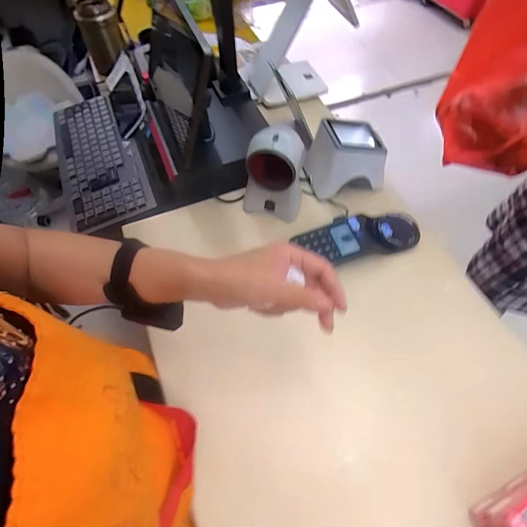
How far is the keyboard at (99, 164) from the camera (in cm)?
73.5
